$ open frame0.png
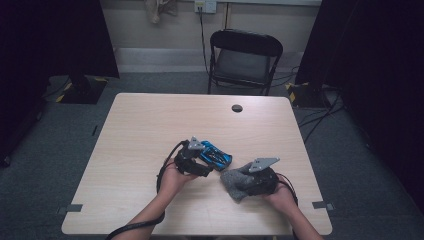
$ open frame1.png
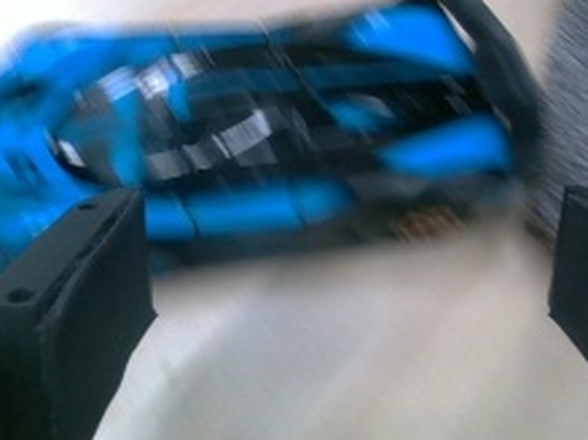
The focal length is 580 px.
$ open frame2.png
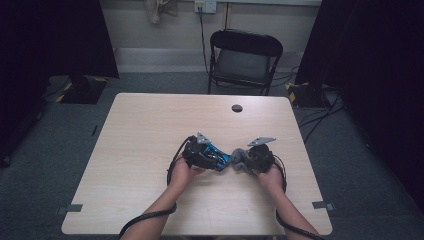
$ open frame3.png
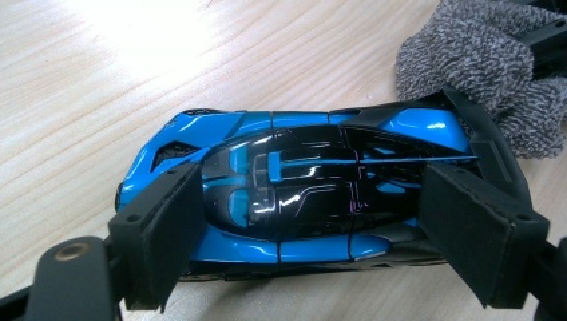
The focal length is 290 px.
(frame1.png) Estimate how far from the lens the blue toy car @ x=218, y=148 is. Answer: It's about 13.2 cm away.
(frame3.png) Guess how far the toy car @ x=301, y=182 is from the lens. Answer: Maybe 9.6 cm.
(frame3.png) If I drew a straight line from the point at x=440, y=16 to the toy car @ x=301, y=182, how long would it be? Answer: approx 10.2 cm
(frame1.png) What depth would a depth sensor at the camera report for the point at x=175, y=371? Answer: Roughly 14.0 cm from the viewpoint.
